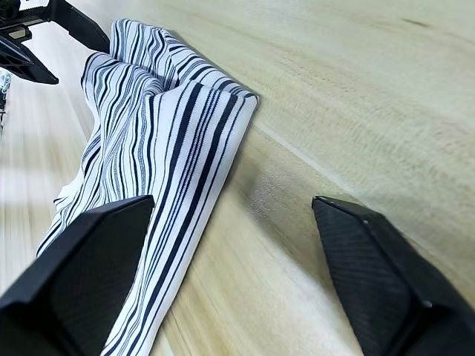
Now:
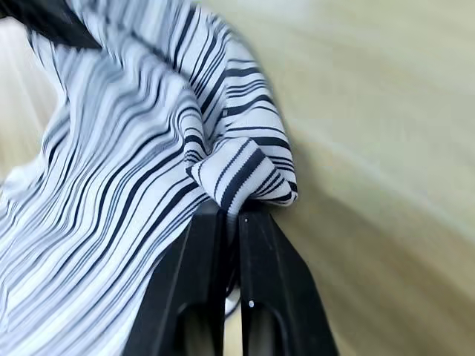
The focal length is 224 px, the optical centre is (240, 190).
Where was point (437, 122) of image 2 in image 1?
[357, 116]
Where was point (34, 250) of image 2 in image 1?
hidden
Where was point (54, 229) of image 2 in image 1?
hidden
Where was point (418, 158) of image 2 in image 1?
[342, 149]
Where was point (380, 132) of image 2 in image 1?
[315, 129]
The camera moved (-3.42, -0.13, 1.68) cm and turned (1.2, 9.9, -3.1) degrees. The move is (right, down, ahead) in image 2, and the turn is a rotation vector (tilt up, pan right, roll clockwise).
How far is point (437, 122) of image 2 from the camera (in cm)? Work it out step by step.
Match in image 1: (357, 116)
Lens distortion: small
Without the rotation = (357, 116) rotated by (-1.2, -9.9, 3.1) degrees = (314, 131)
Shift in x = 314 - 437 = -123 px
Pixels from centre = 314 - 240 = 74 px
Depth = (focal length * move right - pixels from centre * move ahead) / shift = (224 * (-3.42) - 74 * 1.68) / (-123) = (-766.08 - 124.32) / (-123) = -890.4 / (-123) = 7.2 cm
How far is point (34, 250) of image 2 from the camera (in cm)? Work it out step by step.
Match in image 1: hidden, so can't triangulate
Depth by eye ~ 16.5 cm
